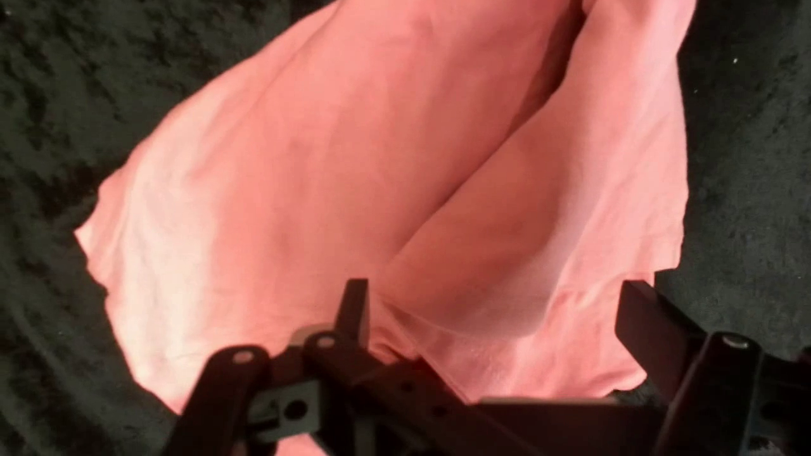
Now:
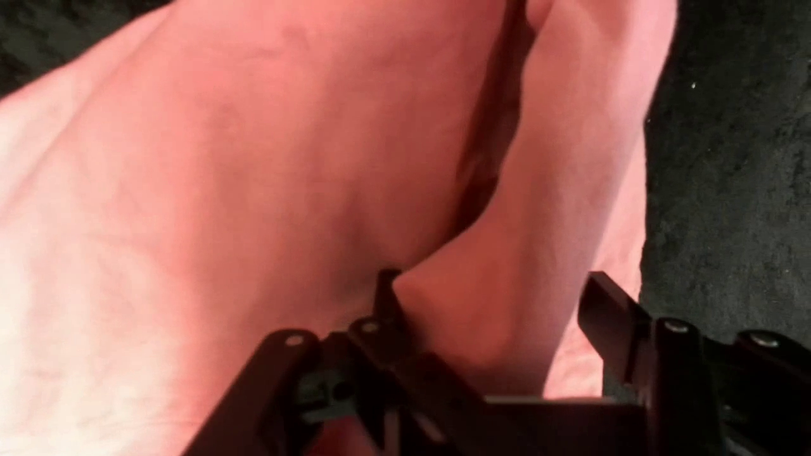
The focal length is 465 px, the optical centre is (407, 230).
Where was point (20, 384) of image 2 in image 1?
[209, 298]
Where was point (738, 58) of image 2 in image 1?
[776, 35]
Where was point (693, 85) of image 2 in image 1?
[736, 59]
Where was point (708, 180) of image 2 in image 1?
[749, 142]
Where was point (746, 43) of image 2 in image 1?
[783, 22]
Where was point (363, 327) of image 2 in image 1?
on the gripper
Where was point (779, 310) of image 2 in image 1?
out of view
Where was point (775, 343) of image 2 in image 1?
on the gripper
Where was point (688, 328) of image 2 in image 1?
on the gripper
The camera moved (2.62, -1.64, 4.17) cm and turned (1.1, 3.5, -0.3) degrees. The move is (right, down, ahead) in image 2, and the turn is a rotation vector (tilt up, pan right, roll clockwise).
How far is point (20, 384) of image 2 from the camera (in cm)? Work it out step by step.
In image 1: (209, 298)
Lens distortion: small
With the camera's turn undone = (209, 298) rotated by (-1.1, -3.5, 0.3) degrees = (173, 308)
Parallax in x = 173 - 20 = 153 px
Pixels from centre = 173 - 407 = -234 px
Depth = (focal length * move right - pixels from centre * move ahead) / parallax = (465 * 2.62 - (-234) * 4.17) / 153 = (1218.3 - (-975.78)) / 153 = 2194.08 / 153 = 14.3 cm
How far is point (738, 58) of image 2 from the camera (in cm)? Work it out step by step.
In image 1: (776, 35)
Lens distortion: small
With the camera's turn undone = (776, 35) rotated by (-1.1, -3.5, 0.3) degrees = (730, 56)
Parallax in x = 730 - 738 = -8 px, too small to triangulate
Depth by eye ≈ 18.0 cm
